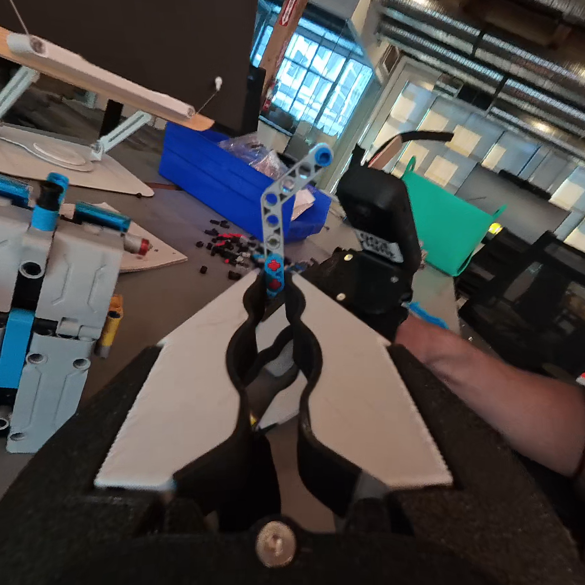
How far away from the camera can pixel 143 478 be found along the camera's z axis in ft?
0.20

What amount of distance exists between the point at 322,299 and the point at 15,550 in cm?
8.8

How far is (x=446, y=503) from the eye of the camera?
0.196ft

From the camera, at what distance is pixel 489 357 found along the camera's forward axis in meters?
0.40

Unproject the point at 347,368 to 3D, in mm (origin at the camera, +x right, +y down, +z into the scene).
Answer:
(13, 19, 87)

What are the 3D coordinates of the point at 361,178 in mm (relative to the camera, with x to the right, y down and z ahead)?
(43, -70, 235)

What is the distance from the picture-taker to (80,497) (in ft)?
0.19

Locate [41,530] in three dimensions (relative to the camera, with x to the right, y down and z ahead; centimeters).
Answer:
(-3.9, 3.7, 5.4)

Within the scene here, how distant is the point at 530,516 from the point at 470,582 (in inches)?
0.75

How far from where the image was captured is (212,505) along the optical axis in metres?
0.07

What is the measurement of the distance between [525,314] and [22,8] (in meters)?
1.59

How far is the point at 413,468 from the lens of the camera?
0.07 metres

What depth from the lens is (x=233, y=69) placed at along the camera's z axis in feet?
1.87

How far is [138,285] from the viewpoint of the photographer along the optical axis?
33.6 cm

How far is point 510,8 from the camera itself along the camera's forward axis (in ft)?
14.10
